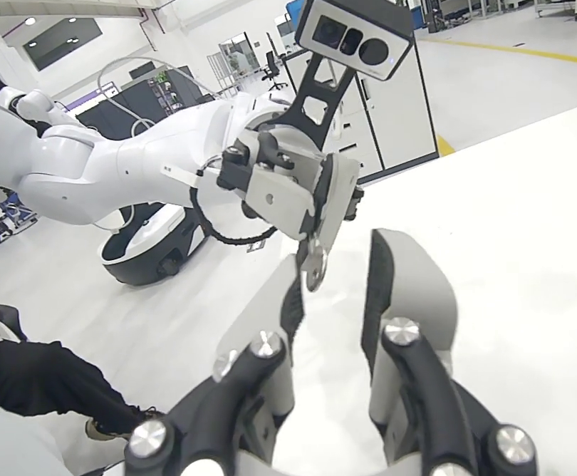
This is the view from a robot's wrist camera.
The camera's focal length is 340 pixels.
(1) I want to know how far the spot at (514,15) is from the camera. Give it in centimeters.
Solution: 499.5 centimeters
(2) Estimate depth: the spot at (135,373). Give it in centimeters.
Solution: 163.7 centimeters
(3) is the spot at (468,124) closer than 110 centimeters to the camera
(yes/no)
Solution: no
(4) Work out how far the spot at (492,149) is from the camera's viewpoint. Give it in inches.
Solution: 20.6 inches
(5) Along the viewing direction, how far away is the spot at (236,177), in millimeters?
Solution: 204 millimeters
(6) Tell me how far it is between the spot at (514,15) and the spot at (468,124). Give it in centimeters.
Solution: 410.6 centimeters
